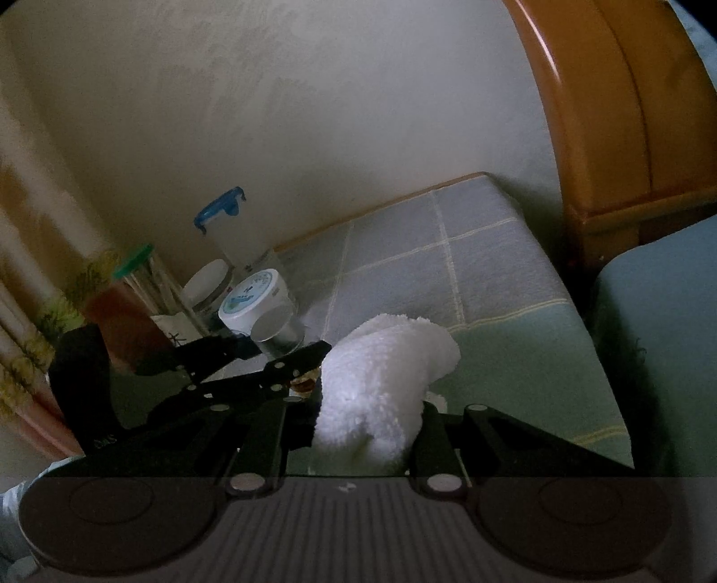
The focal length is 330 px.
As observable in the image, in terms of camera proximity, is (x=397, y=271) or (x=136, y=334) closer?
(x=397, y=271)

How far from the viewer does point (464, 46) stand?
0.375 metres

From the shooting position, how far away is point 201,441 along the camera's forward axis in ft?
0.225

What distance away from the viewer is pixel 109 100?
1.516 ft

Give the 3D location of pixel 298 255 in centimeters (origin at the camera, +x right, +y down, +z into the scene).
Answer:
(-8.5, -9.7, 56.5)

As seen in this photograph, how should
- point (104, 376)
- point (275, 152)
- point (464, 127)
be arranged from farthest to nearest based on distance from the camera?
1. point (275, 152)
2. point (464, 127)
3. point (104, 376)

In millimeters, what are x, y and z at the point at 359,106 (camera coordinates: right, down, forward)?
(18, -328, 468)

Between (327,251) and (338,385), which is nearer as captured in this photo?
(338,385)

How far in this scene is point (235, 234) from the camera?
17.07 inches

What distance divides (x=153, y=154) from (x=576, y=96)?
2.324 feet

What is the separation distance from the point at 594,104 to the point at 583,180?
0.320ft

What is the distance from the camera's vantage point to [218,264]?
50.5 centimetres

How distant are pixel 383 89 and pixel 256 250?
12.62 inches

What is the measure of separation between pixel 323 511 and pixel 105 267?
0.642m

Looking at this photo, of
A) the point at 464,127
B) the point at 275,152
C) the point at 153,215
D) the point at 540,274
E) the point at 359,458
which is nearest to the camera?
the point at 359,458

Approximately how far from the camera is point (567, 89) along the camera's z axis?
0.254 m

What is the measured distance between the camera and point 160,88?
45.5 cm

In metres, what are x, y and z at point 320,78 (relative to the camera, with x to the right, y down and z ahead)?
(-0.044, -0.373, 0.444)

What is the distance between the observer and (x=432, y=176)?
522 millimetres

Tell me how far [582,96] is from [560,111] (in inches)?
1.48

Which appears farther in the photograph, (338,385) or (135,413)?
(135,413)

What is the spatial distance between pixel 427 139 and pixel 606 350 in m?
0.412

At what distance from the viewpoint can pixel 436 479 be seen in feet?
0.186
